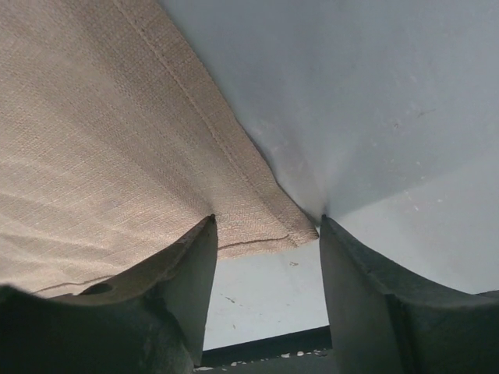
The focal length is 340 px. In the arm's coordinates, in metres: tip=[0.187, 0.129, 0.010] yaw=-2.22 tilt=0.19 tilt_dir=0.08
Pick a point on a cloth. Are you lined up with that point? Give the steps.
Cloth: at (97, 151)
Spot straight below the gripper: (269, 217)
Offset right in the picture ≈ -0.071 m
Offset up in the picture ≈ 0.032 m
Picture right, in the arm's axes = (cos(yaw), sin(yaw)) = (cos(-2.22), sin(-2.22)) = (-0.605, -0.797)
Picture up, in the arm's axes = (-sin(yaw), cos(yaw)) = (0.797, -0.605)
Move = offset right * picture right + offset up * picture up = -0.071 * (-0.605, -0.797) + 0.032 * (0.797, -0.605) = (0.068, 0.037) m
New position = tip + move = (0.187, 0.129) + (0.068, 0.037) = (0.255, 0.166) m
Length of the move = sqrt(0.068^2 + 0.037^2) = 0.077 m
Lined up (within 0.02 m)? 0.077 >= 0.02, so no
